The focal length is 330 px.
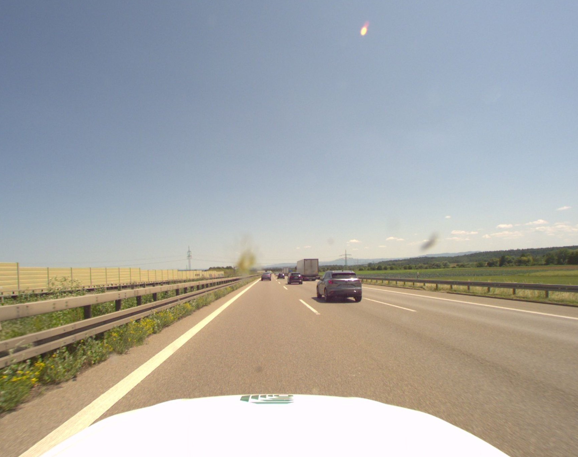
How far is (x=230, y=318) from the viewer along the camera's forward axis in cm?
1060

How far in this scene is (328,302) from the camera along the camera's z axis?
16.7m

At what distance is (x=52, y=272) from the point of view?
3960 cm

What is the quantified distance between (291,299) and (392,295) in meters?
6.79

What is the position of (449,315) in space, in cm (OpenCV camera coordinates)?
(535, 293, 1117)

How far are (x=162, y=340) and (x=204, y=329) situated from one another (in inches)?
60.2

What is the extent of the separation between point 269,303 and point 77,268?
41815 mm

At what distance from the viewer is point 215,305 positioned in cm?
1503

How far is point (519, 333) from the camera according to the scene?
26.1 feet

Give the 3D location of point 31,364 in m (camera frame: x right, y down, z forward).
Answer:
(-3.35, 1.72, 3.77)

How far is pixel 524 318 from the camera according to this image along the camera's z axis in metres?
10.6

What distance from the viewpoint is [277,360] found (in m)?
5.54

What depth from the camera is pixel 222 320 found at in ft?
33.7

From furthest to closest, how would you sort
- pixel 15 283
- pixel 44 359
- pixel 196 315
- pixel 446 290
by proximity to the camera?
pixel 15 283 → pixel 446 290 → pixel 196 315 → pixel 44 359

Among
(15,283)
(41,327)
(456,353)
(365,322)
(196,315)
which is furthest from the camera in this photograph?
(15,283)

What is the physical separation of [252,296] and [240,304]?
5.31 meters

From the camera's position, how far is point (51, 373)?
4.11 m

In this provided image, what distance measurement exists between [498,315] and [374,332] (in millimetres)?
5604

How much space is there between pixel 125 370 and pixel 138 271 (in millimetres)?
69988

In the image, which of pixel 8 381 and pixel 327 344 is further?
pixel 327 344

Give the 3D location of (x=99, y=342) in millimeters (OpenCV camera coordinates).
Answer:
(-3394, 1990, 5331)

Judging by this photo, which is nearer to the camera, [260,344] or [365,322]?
[260,344]
